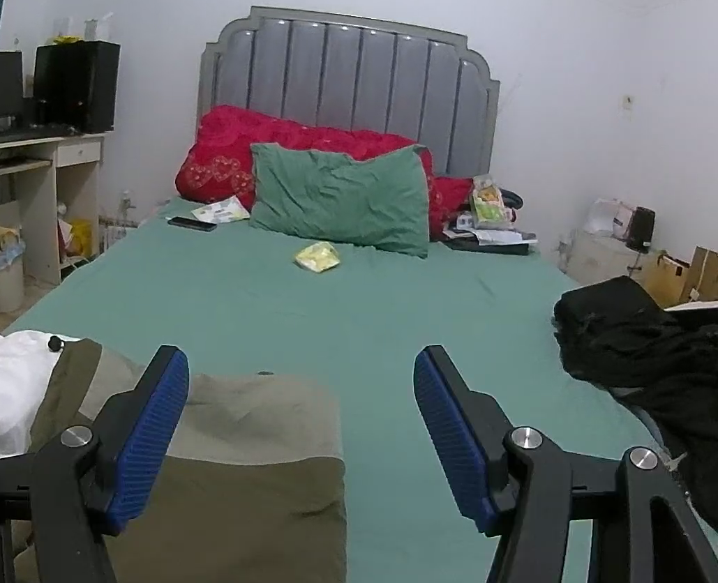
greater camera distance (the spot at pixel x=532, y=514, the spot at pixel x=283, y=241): The spot at pixel x=283, y=241
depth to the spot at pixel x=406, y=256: 1.37 m
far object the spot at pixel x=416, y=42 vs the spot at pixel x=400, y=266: The spot at pixel x=416, y=42
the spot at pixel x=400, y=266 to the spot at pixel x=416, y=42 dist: 1.22 m
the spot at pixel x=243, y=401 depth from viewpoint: 0.45 m
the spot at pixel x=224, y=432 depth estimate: 0.43 m
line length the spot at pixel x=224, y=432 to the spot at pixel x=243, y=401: 0.04 m
